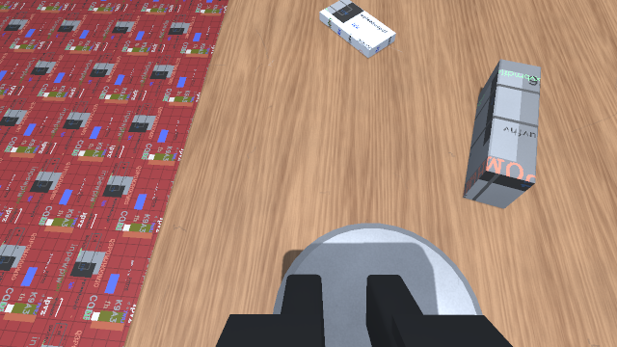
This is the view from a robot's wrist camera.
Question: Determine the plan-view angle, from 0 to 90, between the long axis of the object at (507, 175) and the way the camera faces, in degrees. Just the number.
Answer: 24

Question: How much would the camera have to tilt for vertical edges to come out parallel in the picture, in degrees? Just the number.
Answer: 62

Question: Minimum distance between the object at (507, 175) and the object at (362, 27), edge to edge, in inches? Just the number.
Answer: 3

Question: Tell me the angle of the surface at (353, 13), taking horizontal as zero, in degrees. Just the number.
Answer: 0

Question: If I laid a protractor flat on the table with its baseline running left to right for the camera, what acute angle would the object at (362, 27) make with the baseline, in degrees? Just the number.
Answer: 52

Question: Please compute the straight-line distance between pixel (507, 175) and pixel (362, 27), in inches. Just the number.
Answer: 6

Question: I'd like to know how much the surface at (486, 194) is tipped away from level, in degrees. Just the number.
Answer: 90

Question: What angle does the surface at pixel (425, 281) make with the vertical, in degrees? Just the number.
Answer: 90

